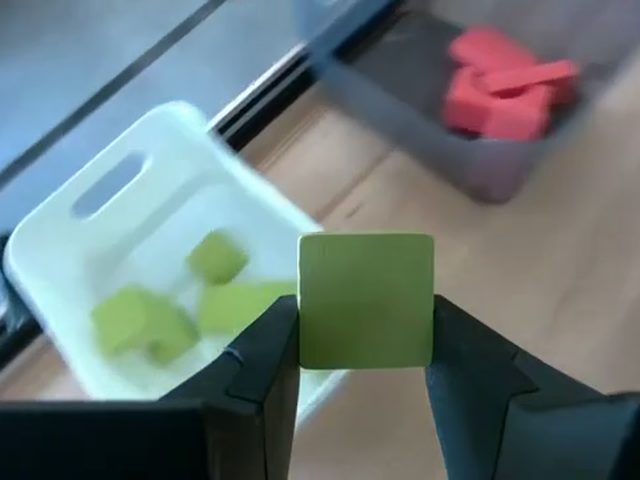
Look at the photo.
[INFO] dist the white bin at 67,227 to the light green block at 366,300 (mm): 244
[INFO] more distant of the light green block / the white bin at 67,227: white bin
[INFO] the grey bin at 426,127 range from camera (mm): 261
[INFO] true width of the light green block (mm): 30
